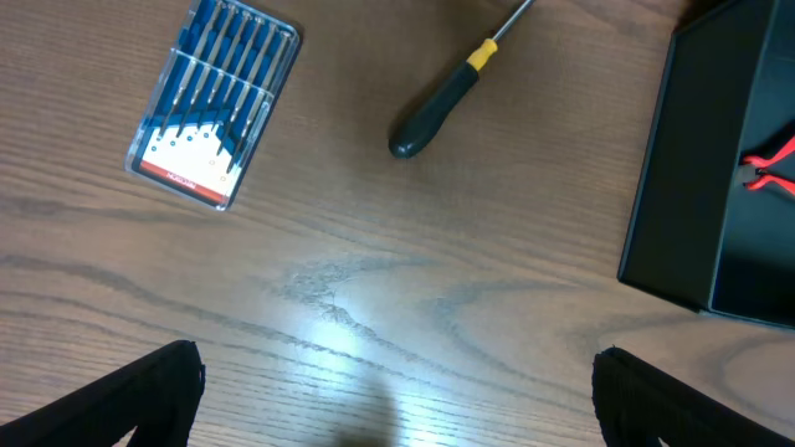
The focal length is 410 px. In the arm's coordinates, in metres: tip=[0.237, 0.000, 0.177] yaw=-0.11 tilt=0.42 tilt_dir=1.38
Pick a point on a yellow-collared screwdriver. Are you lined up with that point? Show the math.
Yellow-collared screwdriver: pixel (415, 132)
Where the gripper would land: (387, 263)
Gap right in the image: about 0.016 m
Gap up in the image: about 0.088 m
Image right, in the arm's axes = (cos(yaw), sin(yaw)) = (cos(-0.11), sin(-0.11)) = (0.994, -0.110)
Image up, in the arm's axes = (-sin(yaw), cos(yaw)) = (0.110, 0.994)
Move = gap right * image right + gap up * image up = 0.016 * (0.994, -0.110) + 0.088 * (0.110, 0.994) = (0.026, 0.086) m
Target = tip + move = (0.237, 0.000) + (0.026, 0.086) = (0.263, 0.086) m
Distance to move = sqrt(0.026^2 + 0.086^2) = 0.090 m
Lined up (within 0.02 m)? 0.090 >= 0.02, so no
